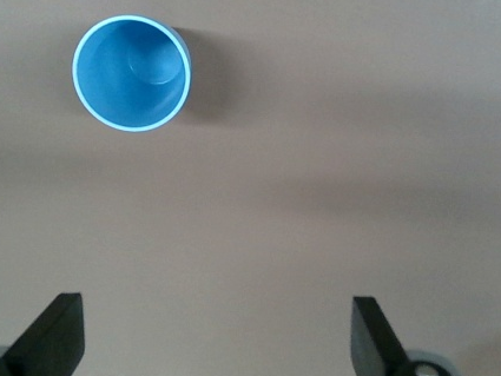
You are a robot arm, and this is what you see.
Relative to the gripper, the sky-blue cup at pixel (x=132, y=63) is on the left.
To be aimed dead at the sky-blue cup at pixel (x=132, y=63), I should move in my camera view up.
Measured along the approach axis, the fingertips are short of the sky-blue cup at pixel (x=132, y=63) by 25.8 centimeters.
